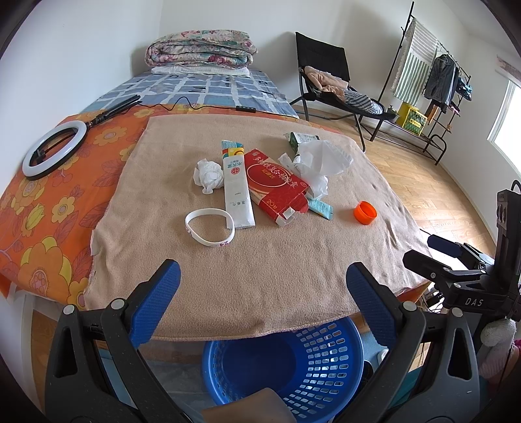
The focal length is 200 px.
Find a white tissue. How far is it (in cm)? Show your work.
Position in the image: (208, 176)
Edge pixels: (195, 183), (221, 167)
Size in the image = √((221 - 195)² + (183 - 167)²) = 31 px
Physical size ≈ 5.0 cm
Depth = focal length × physical size / size in the image = 200 × 5.0 / 31 = 32.3 cm
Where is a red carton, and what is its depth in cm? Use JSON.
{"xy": [277, 191], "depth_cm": 31.8}
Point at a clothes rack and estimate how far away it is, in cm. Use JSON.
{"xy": [399, 141], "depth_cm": 195.3}
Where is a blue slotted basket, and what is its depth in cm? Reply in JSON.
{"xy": [313, 366], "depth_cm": 32.8}
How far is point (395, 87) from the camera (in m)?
1.345
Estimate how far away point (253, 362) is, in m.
0.384
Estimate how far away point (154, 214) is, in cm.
26.9
